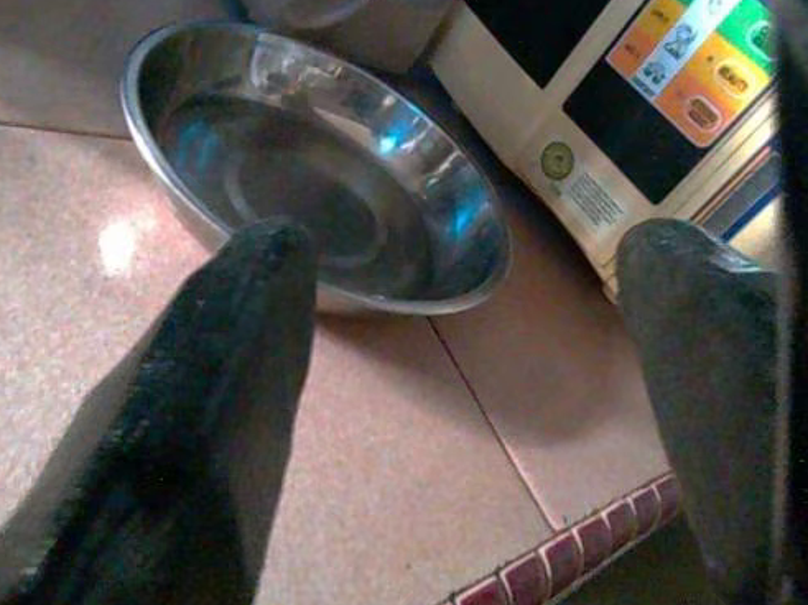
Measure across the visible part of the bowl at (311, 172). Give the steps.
True span ≈ 15.5 cm
Edge pixels: (128, 70), (503, 279)
Span in the image = √((503 - 128)² + (279 - 70)²) = 429 px
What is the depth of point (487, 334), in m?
0.277
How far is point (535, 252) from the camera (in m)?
0.343
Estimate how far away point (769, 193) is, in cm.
26.7
